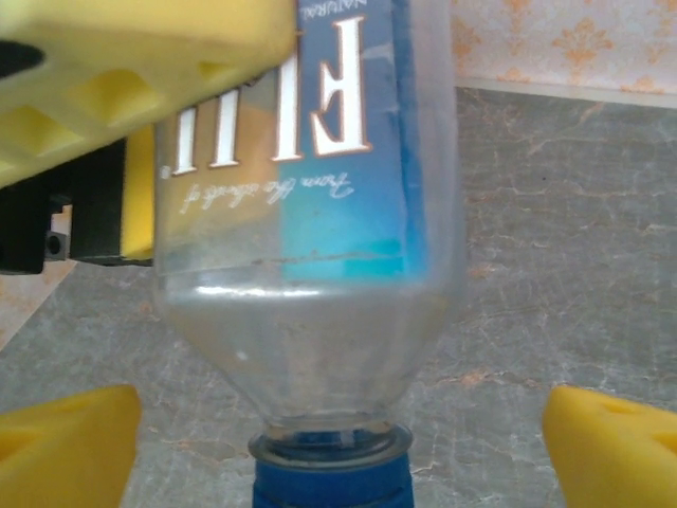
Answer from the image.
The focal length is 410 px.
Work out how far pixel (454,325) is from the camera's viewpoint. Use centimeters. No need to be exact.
approx. 37 cm
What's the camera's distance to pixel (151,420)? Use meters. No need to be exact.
approx. 0.41 m
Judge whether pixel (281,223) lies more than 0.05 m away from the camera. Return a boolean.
true
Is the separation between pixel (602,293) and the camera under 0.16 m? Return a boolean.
false
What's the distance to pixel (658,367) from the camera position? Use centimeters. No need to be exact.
approx. 30 cm
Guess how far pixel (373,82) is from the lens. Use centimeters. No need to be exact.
approx. 7 cm
